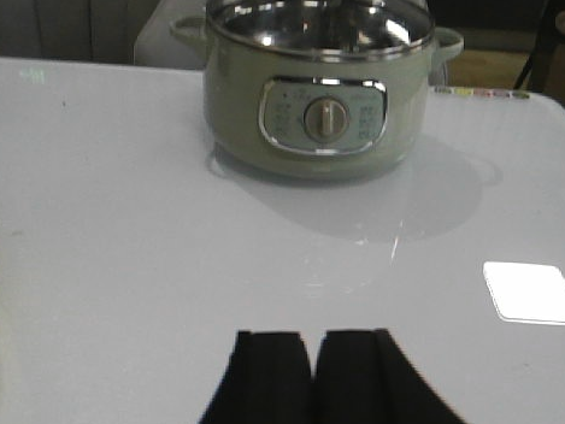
pixel (484, 153) distance from viewpoint = 0.701 m
viewer distance to pixel (177, 12) = 0.937 m
pixel (11, 159) depth estimate = 0.637 m
sensor-to-pixel (43, 295) distance = 0.468 m
distance camera to pixel (374, 353) = 0.107 m
nearer to lens (pixel (230, 158) / pixel (330, 416)) = Pixel (330, 416)
